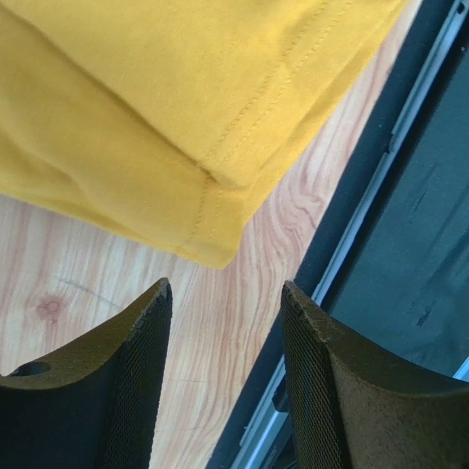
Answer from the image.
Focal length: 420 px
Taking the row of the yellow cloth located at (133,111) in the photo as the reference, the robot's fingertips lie below it.
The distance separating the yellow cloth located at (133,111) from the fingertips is 0.073m.
